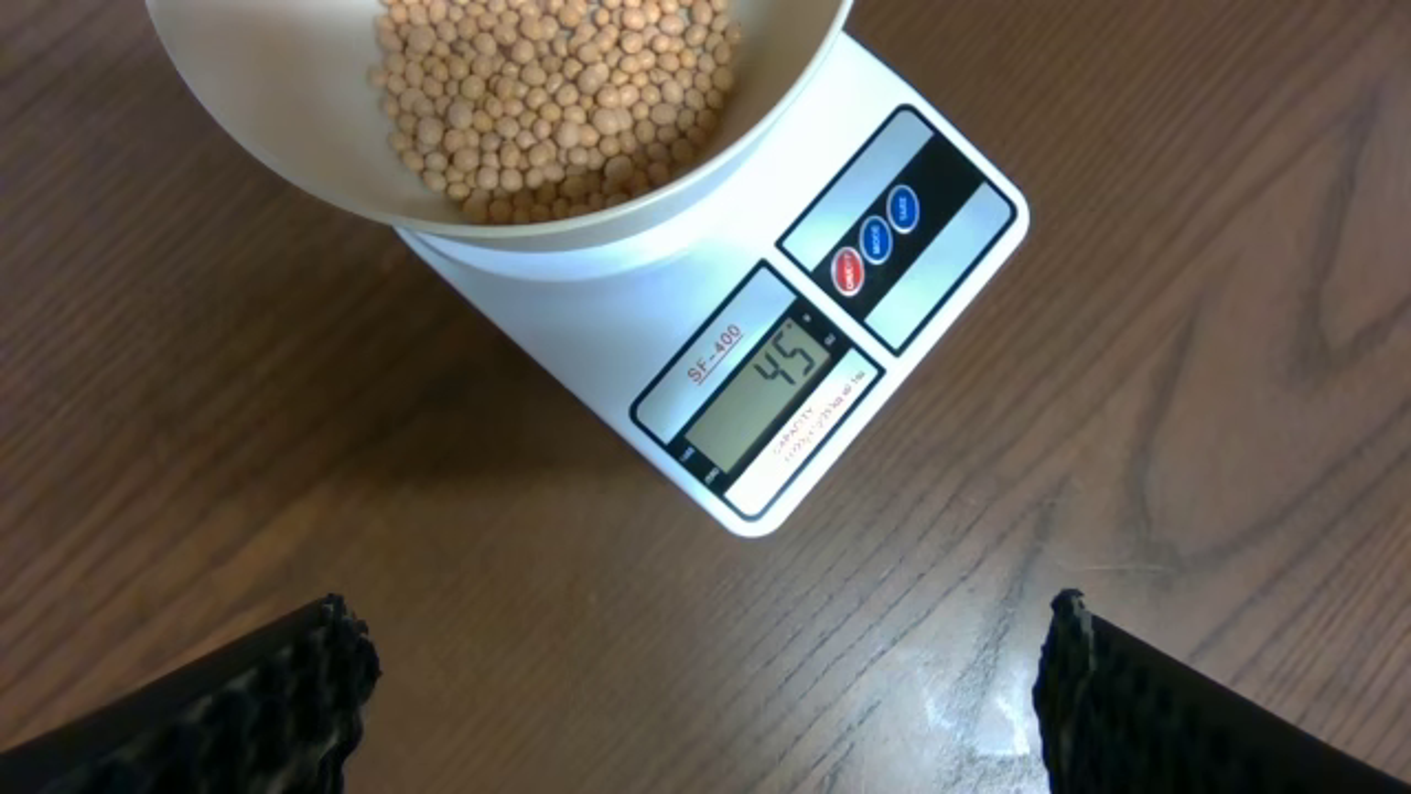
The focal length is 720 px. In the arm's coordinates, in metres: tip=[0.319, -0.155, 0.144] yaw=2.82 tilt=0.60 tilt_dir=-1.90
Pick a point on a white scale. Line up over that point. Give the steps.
White scale: pixel (737, 351)
Going straight down, the gripper lands at: (708, 557)
Offset right in the image: about 0.009 m
Offset up in the image: about 0.068 m
Image right, in the arm's axes = (cos(yaw), sin(yaw)) = (cos(2.82), sin(2.82)) = (-0.949, 0.316)
Image up, in the arm's axes = (-sin(yaw), cos(yaw)) = (-0.316, -0.949)
Move = offset right * image right + offset up * image up = 0.009 * (-0.949, 0.316) + 0.068 * (-0.316, -0.949) = (-0.030, -0.062) m
Target = tip + move = (0.319, -0.155) + (-0.030, -0.062) = (0.289, -0.217) m
Length of the move = sqrt((-0.030)^2 + (-0.062)^2) = 0.069 m
Lined up to begin with (within 0.02 m)? 0.069 >= 0.02, so no
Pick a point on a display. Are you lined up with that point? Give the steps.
Display: pixel (785, 365)
Going straight down, the gripper lands at: (708, 557)
Offset right in the image: about 0.025 m
Offset up in the image: about 0.064 m
Image right, in the arm's axes = (cos(yaw), sin(yaw)) = (cos(2.82), sin(2.82)) = (-0.949, 0.316)
Image up, in the arm's axes = (-sin(yaw), cos(yaw)) = (-0.316, -0.949)
Move = offset right * image right + offset up * image up = 0.025 * (-0.949, 0.316) + 0.064 * (-0.316, -0.949) = (-0.044, -0.053) m
Target = tip + move = (0.319, -0.155) + (-0.044, -0.053) = (0.275, -0.208) m
Length of the move = sqrt((-0.044)^2 + (-0.053)^2) = 0.069 m
Lined up (within 0.02 m)? 0.069 >= 0.02, so no
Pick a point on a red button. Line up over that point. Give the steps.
Red button: pixel (849, 274)
Going straight down, the gripper lands at: (708, 557)
Offset right in the image: about 0.046 m
Offset up in the image: about 0.095 m
Image right, in the arm's axes = (cos(yaw), sin(yaw)) = (cos(2.82), sin(2.82)) = (-0.949, 0.316)
Image up, in the arm's axes = (-sin(yaw), cos(yaw)) = (-0.316, -0.949)
Move = offset right * image right + offset up * image up = 0.046 * (-0.949, 0.316) + 0.095 * (-0.316, -0.949) = (-0.074, -0.076) m
Target = tip + move = (0.319, -0.155) + (-0.074, -0.076) = (0.245, -0.231) m
Length of the move = sqrt((-0.074)^2 + (-0.076)^2) = 0.106 m
Lined up to begin with (within 0.02 m)? 0.106 >= 0.02, so no
